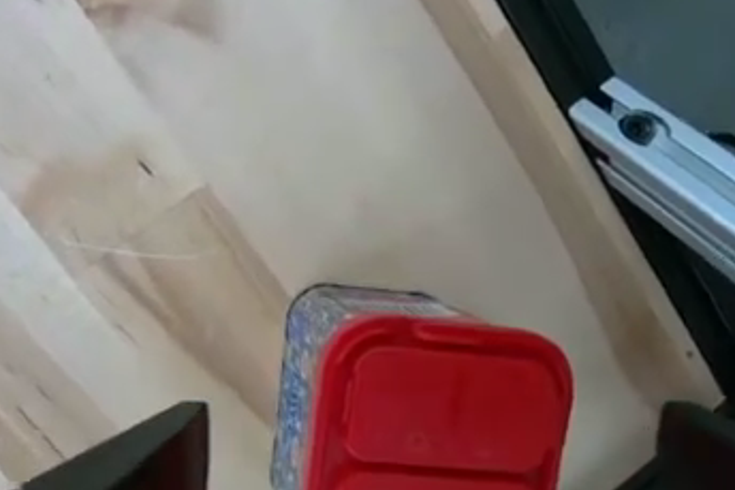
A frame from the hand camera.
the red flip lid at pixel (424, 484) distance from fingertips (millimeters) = 19
